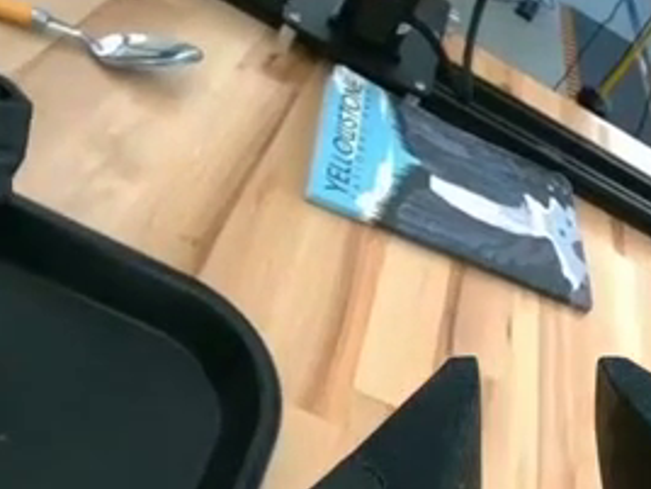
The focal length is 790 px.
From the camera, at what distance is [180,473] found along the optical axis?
0.335 metres

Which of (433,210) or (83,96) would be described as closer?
(83,96)

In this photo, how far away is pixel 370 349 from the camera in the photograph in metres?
0.430

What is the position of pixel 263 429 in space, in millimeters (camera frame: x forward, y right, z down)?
(342, -24, 78)

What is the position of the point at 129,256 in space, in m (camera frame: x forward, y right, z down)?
(0.378, -0.086, 0.006)

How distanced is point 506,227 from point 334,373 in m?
0.208

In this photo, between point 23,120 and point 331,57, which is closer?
point 23,120

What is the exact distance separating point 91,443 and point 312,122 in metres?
0.293

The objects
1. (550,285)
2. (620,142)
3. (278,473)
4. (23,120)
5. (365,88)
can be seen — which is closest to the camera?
(23,120)

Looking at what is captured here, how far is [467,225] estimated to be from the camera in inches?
21.16

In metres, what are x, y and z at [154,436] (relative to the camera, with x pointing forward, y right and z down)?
(0.343, -0.069, 0.080)

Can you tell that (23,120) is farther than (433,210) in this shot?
No

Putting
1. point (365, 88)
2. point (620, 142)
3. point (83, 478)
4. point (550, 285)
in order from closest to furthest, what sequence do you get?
1. point (83, 478)
2. point (550, 285)
3. point (365, 88)
4. point (620, 142)

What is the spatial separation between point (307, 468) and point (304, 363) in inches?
2.34

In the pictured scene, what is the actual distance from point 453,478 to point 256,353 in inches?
11.86

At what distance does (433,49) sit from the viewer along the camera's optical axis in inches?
25.25

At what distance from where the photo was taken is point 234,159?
49.7cm

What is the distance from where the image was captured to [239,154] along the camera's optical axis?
1.652 feet

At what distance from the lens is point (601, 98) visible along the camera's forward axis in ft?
4.001

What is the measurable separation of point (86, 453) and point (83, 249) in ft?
0.305

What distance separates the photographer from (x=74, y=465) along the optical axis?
323 millimetres

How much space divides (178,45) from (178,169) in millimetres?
110

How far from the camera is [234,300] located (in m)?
0.416
